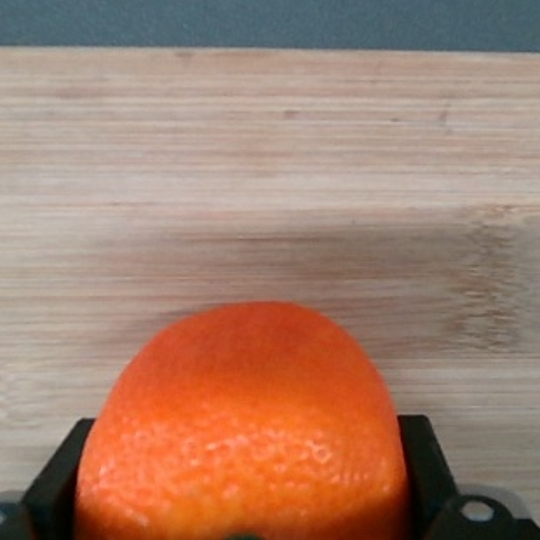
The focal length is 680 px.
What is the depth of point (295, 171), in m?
0.160
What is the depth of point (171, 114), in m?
0.156
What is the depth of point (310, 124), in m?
0.158
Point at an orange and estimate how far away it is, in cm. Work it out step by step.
Pixel: (244, 486)
Edge pixels: (81, 465), (403, 465)
Size in pixels = 403 − 81 = 322 px
Real size ≈ 6.0 cm
Depth = focal length × real size ÷ size in pixels = 680 × 6.0 ÷ 322 = 12.7 cm
